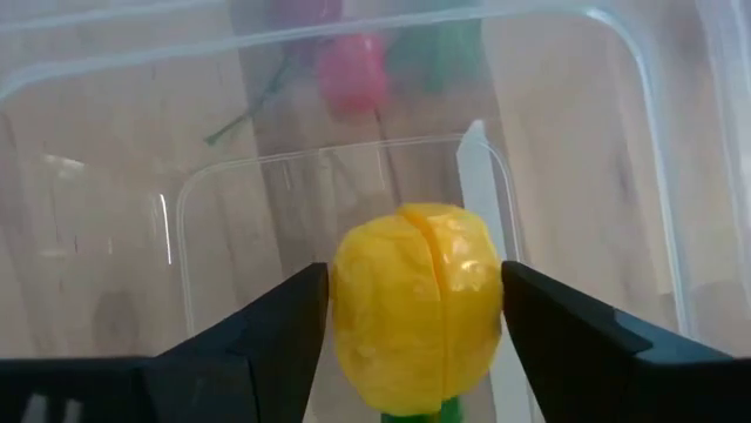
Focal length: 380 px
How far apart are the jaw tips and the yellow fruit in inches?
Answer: 0.6
